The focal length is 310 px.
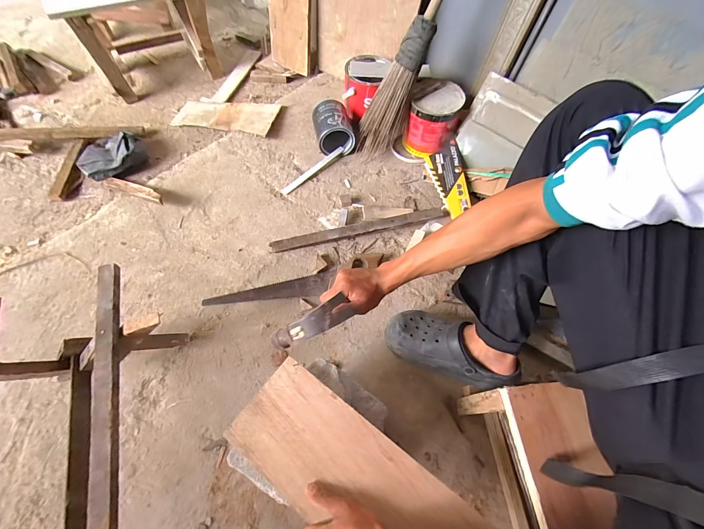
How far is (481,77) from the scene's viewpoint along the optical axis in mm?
905

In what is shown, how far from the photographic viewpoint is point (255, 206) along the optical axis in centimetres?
85.2

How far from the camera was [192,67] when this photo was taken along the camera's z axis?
117.0cm

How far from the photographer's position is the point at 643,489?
29.0cm

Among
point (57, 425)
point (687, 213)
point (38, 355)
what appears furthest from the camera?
point (38, 355)

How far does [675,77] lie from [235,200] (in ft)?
3.468

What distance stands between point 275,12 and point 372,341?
3.660 feet

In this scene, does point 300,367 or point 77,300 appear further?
point 77,300

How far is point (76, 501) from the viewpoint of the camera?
1.483 ft

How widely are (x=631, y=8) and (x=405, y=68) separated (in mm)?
477

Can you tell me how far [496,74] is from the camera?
83.5 cm

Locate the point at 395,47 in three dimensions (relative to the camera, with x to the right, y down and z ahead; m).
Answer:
(0.135, -0.676, 0.971)

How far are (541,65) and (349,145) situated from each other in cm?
53.4

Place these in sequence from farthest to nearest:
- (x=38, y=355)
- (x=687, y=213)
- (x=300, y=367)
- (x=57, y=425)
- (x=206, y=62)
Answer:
(x=206, y=62) > (x=38, y=355) > (x=57, y=425) > (x=300, y=367) > (x=687, y=213)

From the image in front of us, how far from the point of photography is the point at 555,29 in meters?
0.749

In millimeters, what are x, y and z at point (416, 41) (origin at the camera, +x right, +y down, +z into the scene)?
(158, -544, 759)

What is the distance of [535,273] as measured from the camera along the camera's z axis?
0.480 meters

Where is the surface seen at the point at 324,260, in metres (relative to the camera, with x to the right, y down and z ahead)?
(-0.068, -0.009, 0.786)

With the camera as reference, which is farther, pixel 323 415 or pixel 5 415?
pixel 5 415

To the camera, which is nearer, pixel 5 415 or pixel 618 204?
pixel 618 204

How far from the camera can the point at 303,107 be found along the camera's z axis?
1059 millimetres

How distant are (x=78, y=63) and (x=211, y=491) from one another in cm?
149.4
